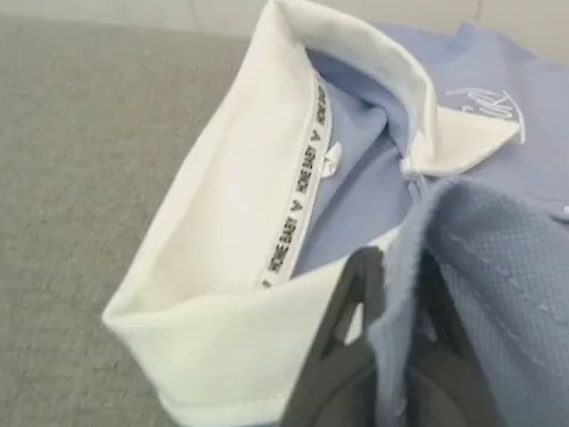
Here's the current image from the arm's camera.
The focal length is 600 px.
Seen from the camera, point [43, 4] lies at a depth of fifty-eight centimetres.
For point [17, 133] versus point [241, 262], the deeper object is point [17, 133].
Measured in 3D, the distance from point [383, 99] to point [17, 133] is seventeen centimetres.
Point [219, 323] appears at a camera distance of sixteen centimetres.
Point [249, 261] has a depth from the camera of twenty centimetres.
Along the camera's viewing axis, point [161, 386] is sixteen centimetres out.
